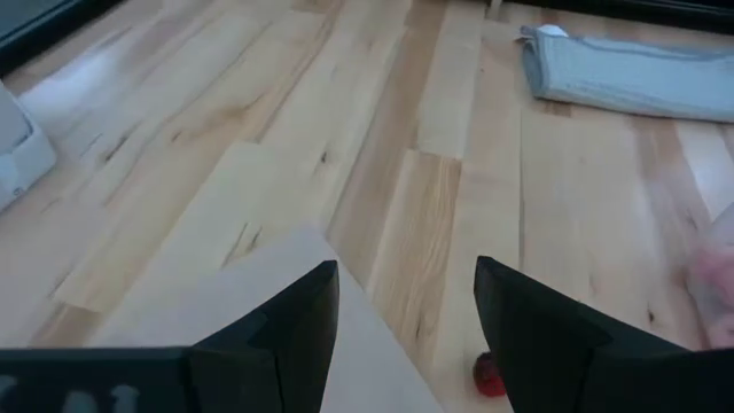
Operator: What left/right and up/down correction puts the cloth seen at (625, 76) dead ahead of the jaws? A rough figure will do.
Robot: 219 millimeters to the right and 56 millimeters up should do it.
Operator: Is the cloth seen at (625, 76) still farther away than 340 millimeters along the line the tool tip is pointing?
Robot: no
